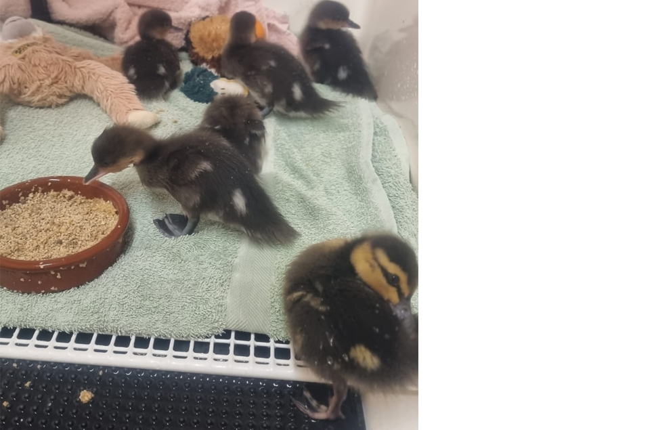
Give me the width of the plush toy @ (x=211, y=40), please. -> ~8.4 cm
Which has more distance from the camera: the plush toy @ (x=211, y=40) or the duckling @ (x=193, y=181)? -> the plush toy
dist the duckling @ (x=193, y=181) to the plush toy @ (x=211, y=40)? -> ~26.4 cm
